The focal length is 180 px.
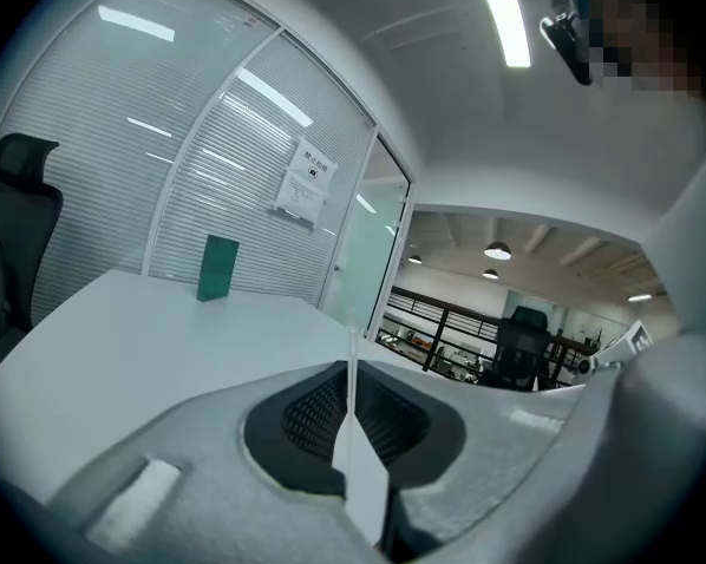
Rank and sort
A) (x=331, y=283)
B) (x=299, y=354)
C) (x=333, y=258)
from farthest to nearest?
(x=331, y=283) > (x=333, y=258) > (x=299, y=354)

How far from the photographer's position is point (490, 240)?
3932 millimetres

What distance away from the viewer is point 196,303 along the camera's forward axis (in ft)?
1.74

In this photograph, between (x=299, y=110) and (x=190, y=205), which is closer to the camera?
(x=190, y=205)

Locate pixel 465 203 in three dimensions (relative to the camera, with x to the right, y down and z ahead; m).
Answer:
(1.337, -0.918, 1.789)

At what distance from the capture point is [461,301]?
4.65 meters

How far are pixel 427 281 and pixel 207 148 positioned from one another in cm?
507.0

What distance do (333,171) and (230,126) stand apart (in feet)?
2.37

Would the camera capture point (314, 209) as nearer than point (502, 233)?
Yes

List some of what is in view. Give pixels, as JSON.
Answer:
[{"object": "card", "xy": [352, 435]}]

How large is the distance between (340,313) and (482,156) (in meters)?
2.62

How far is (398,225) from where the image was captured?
215.9 centimetres

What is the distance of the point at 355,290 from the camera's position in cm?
186.3

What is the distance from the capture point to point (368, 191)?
5.189 feet

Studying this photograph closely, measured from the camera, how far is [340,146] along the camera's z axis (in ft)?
3.70

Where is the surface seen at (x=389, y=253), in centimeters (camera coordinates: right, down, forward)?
(44.8, -35.9, 216.7)

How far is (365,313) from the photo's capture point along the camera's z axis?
213.5 centimetres

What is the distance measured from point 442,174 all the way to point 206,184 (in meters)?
2.52
